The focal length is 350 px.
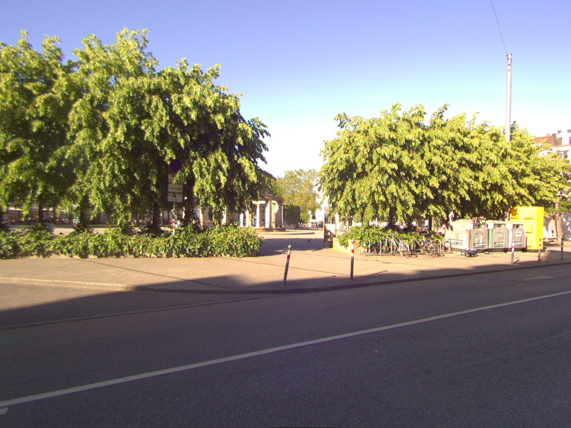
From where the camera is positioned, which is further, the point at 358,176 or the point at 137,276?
the point at 358,176

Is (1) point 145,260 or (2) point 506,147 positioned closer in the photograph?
(1) point 145,260

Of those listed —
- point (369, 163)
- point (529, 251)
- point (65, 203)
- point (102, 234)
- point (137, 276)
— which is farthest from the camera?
point (529, 251)

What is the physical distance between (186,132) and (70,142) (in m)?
3.67

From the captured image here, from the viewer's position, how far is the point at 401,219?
16.6 m

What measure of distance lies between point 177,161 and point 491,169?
15155 millimetres

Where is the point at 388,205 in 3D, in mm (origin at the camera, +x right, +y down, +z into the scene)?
(5281, -411, 17782)

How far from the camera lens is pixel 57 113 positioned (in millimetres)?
12017

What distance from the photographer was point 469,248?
16.0 meters

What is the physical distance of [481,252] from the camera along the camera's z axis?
16429 millimetres

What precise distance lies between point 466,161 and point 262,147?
10.7 meters

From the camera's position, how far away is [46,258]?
39.8ft

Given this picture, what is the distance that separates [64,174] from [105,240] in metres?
2.89

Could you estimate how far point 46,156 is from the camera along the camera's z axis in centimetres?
1220

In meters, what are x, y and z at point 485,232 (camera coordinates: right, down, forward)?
(9.94, 0.85, 16.96)

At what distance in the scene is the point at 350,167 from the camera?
16.3 meters

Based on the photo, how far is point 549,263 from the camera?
44.1ft

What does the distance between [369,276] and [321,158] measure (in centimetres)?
979

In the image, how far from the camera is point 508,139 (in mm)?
19897

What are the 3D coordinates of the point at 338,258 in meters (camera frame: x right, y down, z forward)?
(2.09, 1.67, 13.70)

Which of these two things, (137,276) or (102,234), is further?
(102,234)

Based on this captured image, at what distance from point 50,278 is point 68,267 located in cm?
165

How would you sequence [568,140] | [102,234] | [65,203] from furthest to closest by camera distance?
[568,140], [102,234], [65,203]
